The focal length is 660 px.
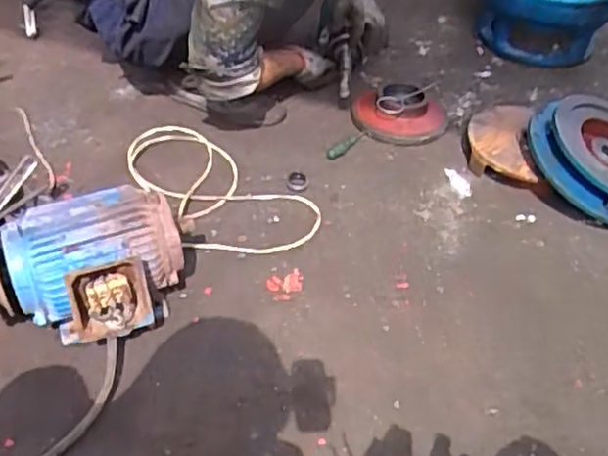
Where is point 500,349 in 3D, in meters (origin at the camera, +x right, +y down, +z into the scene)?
(0.302, 0.187, 1.008)

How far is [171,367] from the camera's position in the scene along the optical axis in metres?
0.961

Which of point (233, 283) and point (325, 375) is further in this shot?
point (233, 283)

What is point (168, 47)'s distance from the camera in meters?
1.267

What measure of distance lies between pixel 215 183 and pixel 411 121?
1.454 feet

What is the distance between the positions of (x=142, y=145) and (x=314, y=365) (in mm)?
623

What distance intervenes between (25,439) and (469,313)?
66.8 centimetres

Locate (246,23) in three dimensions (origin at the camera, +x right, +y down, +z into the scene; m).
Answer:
(-0.097, -0.342, 1.117)

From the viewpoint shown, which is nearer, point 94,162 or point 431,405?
point 431,405

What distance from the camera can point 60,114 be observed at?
55.59 inches

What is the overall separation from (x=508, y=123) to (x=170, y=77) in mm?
730

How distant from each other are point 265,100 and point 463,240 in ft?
1.730

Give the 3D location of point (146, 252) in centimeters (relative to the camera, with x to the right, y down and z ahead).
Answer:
(-22.6, 3.6, 96.1)

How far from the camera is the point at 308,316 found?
104.1cm

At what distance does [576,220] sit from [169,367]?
0.816 m

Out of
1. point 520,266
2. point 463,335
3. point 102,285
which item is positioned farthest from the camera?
point 520,266

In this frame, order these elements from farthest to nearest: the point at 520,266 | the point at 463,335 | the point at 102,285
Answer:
the point at 520,266 > the point at 463,335 > the point at 102,285

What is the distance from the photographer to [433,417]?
36.18 inches

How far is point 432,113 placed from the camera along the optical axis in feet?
4.671

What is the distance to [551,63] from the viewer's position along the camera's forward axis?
5.746 ft

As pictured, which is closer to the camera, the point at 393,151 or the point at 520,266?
the point at 520,266

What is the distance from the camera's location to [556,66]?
1760mm

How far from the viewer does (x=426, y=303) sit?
1074mm
